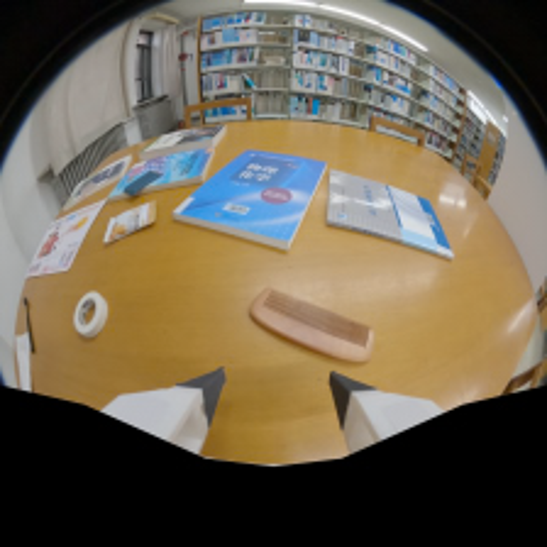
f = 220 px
1. What distance separates the point at (x=96, y=308) from the point at (x=235, y=169)? Measure in inches. Round it.
Estimated: 15 inches.
2. Give an estimate of the distance between the point at (x=201, y=245) and the point at (x=128, y=252). Measure in inches. Round it.
Close to 5 inches.
3. Give the depth of the point at (x=235, y=169) relative to the camera. Measure in inches. Round it.
Maybe 16 inches.
4. What depth would a depth sensor at the camera report for the point at (x=294, y=286)? Measure in inches. Round it.
Maybe 10 inches.
5. Of the point at (x=128, y=252) and the point at (x=96, y=308), which lies nearer to the camera?
The point at (x=96, y=308) is closer.
